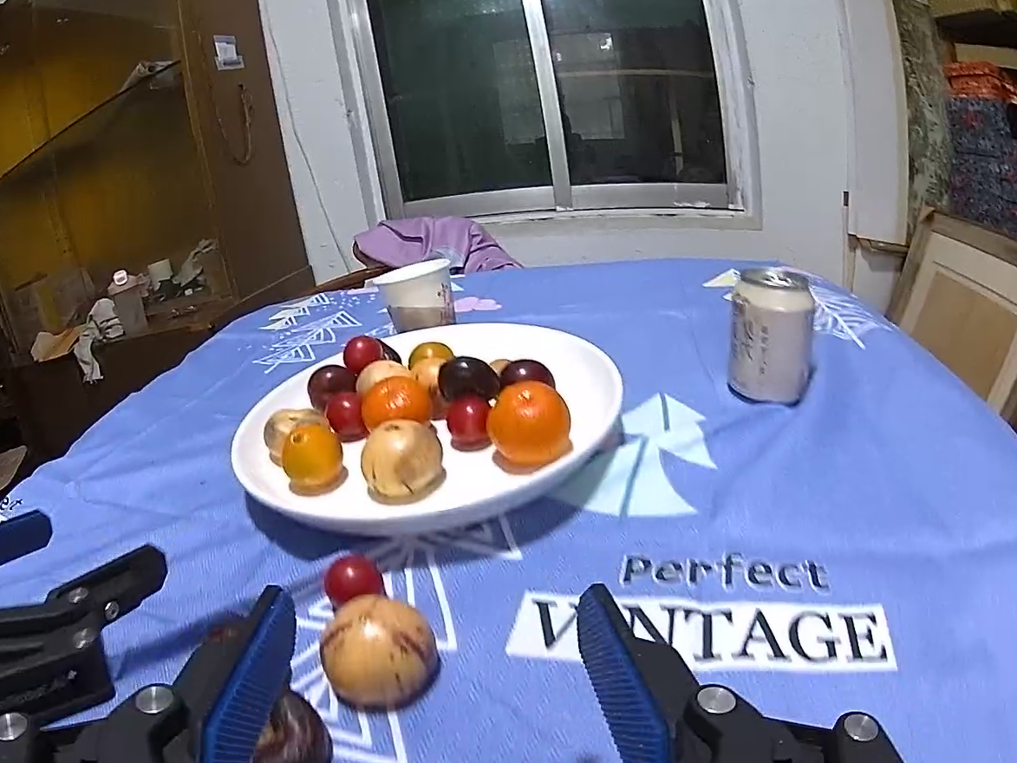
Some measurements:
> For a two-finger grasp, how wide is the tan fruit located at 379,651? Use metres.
About 0.044m.
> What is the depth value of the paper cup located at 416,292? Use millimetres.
About 455mm from the camera.
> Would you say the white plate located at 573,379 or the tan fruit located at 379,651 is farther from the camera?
The white plate, by depth.
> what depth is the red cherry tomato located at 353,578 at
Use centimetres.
It's 23.0cm away.
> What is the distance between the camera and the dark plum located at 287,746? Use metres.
That's 0.158m.
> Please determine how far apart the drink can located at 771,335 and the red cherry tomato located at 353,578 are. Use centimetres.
About 30.5cm, straight-line.
